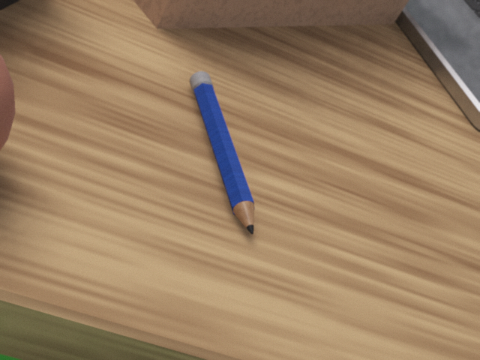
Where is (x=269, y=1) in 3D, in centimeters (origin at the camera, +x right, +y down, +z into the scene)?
(1.6, -9.4, 33.8)

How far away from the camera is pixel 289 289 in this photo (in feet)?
0.72

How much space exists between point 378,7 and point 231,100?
0.560 ft

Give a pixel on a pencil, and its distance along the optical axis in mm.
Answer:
(223, 150), 245 mm

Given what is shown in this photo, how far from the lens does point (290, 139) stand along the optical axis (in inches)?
11.22

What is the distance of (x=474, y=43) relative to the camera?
0.44 meters

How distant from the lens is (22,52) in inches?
9.75

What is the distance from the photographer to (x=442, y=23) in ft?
1.46

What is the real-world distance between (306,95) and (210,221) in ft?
0.38

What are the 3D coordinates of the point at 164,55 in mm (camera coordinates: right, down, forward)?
(-34, -56, 289)

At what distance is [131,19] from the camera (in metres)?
0.30

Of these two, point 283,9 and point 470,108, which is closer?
point 283,9

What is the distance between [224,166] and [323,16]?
175mm

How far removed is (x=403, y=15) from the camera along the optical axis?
0.43 m

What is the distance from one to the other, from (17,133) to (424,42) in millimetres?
285

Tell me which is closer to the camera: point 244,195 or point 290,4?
point 244,195

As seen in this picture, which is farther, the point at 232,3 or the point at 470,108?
the point at 470,108

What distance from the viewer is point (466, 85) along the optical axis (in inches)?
15.08
